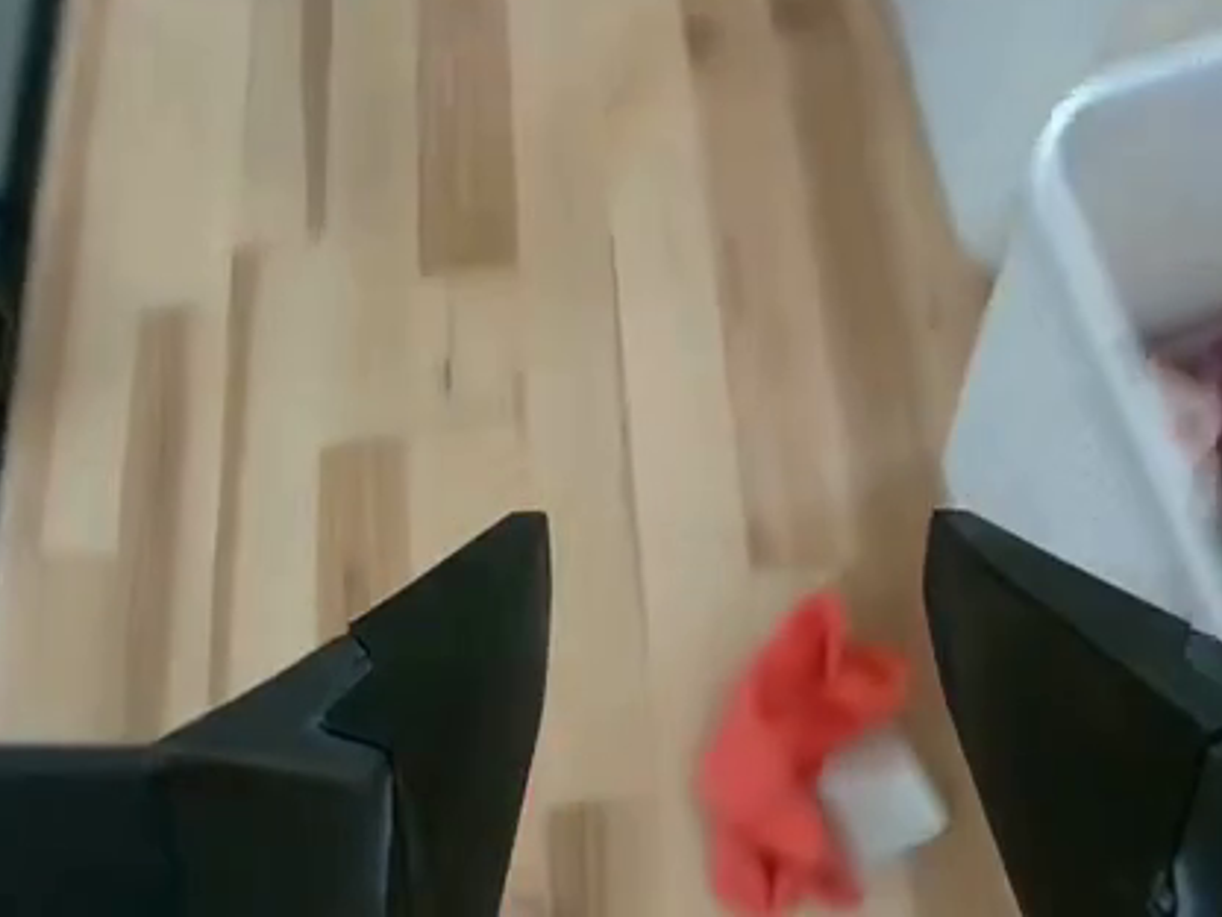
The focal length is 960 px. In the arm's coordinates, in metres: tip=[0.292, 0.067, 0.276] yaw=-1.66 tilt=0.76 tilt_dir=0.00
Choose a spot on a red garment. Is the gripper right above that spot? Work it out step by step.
Red garment: pixel (803, 745)
Where the gripper would land: (724, 714)
Error right in the picture ≈ 0.027 m
Error up in the picture ≈ -0.010 m
Picture right, in the arm's axes = (cos(yaw), sin(yaw)) = (cos(-1.66), sin(-1.66)) = (-0.089, -0.996)
Picture up, in the arm's axes = (-sin(yaw), cos(yaw)) = (0.996, -0.089)
Move = error right × picture right + error up × picture up = 0.027 × (-0.089, -0.996) + (-0.010) × (0.996, -0.089) = (-0.012, -0.026) m
Target = tip + move = (0.292, 0.067) + (-0.012, -0.026) = (0.280, 0.041) m
Distance to move = √((-0.012)² + (-0.026)²) = 0.029 m
Lined up (within 0.02 m)? 0.029 ≥ 0.02, so no
